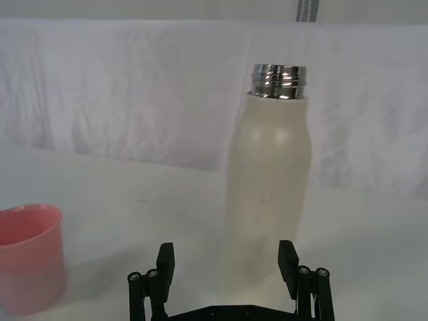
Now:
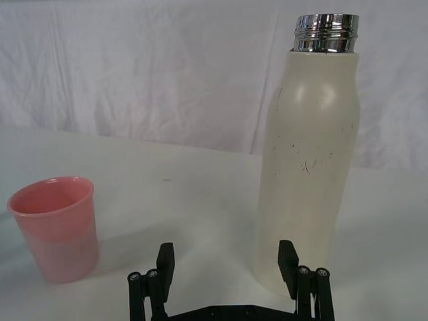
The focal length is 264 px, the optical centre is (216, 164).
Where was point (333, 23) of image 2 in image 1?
[283, 73]
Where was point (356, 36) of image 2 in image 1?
[304, 84]
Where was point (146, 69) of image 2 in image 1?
[124, 89]
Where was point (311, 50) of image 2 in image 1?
[266, 96]
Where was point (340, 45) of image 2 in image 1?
[290, 92]
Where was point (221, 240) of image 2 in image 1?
[191, 263]
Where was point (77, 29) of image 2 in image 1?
[55, 48]
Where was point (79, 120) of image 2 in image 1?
[54, 137]
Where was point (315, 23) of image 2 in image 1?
[268, 72]
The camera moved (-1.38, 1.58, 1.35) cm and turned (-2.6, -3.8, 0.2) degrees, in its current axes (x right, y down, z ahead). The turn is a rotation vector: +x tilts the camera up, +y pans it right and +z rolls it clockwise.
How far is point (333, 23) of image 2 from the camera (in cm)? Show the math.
Same point in image 1: (283, 73)
Lens distortion: small
With the camera's turn undone = (283, 73) rotated by (2.6, 3.8, -0.2) degrees = (303, 57)
Shift in y = 57 - 23 = 34 px
Pixels from centre = 57 - 164 = -107 px
Depth = (focal length * move down - pixels from centre * move ahead) / shift = (264 * 1.58 - (-107) * 1.35) / 34 = (417.12 - (-144.45)) / 34 = 561.57 / 34 = 16.5 cm
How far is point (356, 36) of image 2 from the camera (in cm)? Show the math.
Same point in image 1: (304, 84)
Lens distortion: small
With the camera's turn undone = (304, 84) rotated by (2.6, 3.8, -0.2) degrees = (325, 68)
Shift in y = 68 - 36 = 32 px
Pixels from centre = 68 - 164 = -96 px
Depth = (focal length * move down - pixels from centre * move ahead) / shift = (264 * 1.58 - (-96) * 1.35) / 32 = (417.12 - (-129.6)) / 32 = 546.72 / 32 = 17.1 cm
